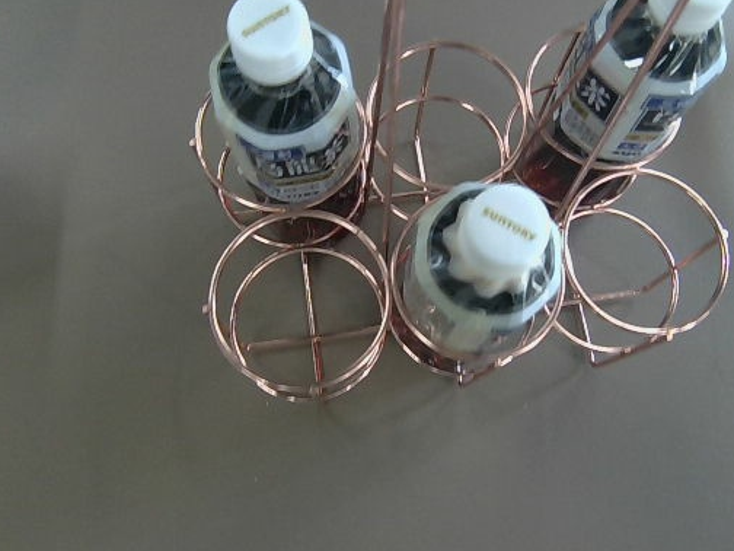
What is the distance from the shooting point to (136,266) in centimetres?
45.0

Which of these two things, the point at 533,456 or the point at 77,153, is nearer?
the point at 533,456

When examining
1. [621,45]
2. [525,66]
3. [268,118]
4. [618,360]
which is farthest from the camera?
[525,66]

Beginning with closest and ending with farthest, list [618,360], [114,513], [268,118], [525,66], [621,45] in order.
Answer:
[268,118], [621,45], [114,513], [618,360], [525,66]

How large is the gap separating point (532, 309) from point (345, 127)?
117 millimetres

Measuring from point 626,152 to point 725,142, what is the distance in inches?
7.05

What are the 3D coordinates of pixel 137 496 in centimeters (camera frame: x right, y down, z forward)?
(-13.6, 13.1, 41.3)

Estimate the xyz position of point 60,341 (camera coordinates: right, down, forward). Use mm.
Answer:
(-191, 41, 436)

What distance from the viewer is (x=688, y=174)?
480 mm

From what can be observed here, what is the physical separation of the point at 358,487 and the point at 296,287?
5.21 inches

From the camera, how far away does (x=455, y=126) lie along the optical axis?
484 mm

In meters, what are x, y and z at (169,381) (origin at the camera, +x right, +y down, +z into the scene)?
(-0.123, 0.066, 0.431)

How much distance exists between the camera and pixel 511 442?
0.43 metres

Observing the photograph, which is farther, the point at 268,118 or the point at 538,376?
the point at 538,376

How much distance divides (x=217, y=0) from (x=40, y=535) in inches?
14.79

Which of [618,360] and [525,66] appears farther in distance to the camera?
[525,66]

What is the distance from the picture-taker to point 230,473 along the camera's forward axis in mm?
418

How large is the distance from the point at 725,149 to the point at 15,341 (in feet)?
1.66

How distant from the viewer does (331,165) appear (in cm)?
32.7

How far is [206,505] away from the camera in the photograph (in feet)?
1.35

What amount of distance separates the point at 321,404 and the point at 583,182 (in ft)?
0.70

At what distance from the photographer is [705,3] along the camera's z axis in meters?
0.28

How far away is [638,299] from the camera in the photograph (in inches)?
17.89
